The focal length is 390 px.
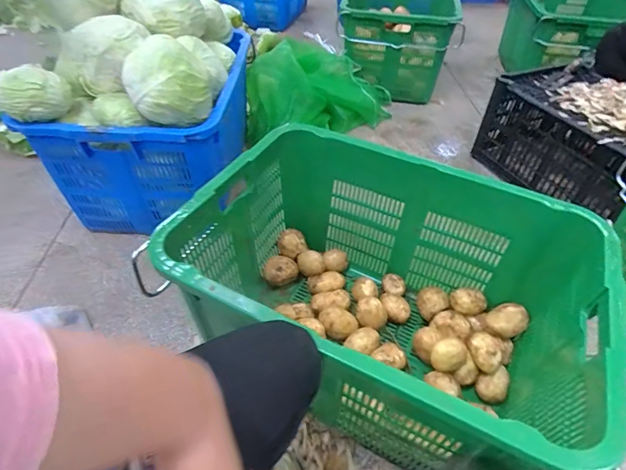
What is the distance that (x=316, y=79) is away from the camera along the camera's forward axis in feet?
5.519

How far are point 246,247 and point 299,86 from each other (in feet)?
2.016

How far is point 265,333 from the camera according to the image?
449 mm

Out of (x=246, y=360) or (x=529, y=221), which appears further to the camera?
(x=529, y=221)

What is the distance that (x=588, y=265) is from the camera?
0.662 meters

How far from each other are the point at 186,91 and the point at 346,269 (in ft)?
1.888

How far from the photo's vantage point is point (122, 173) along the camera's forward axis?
97.1 centimetres

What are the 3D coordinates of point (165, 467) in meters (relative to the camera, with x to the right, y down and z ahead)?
(-0.114, 0.179, 0.303)

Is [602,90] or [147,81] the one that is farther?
[602,90]

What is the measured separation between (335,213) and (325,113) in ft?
2.467

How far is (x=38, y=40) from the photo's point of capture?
87.35 inches

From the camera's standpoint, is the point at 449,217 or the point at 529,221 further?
the point at 449,217

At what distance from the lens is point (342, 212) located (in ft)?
3.184

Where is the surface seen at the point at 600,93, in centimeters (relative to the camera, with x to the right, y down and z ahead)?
(89.1, -43.9, 121.7)

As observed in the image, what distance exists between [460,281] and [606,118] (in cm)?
70.7

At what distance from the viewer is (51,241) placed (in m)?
1.137

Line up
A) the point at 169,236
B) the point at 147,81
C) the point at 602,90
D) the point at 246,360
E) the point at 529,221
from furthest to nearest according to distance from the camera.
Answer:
the point at 602,90 > the point at 147,81 > the point at 529,221 > the point at 169,236 > the point at 246,360

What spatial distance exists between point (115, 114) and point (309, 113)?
2.658 ft

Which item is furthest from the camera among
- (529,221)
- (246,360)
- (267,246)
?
(267,246)

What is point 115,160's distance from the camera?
36.83 inches

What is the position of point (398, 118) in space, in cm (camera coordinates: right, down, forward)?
(36.6, -49.7, 168.0)

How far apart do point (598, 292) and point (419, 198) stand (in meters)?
0.363

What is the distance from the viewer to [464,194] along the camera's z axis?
78.6 centimetres
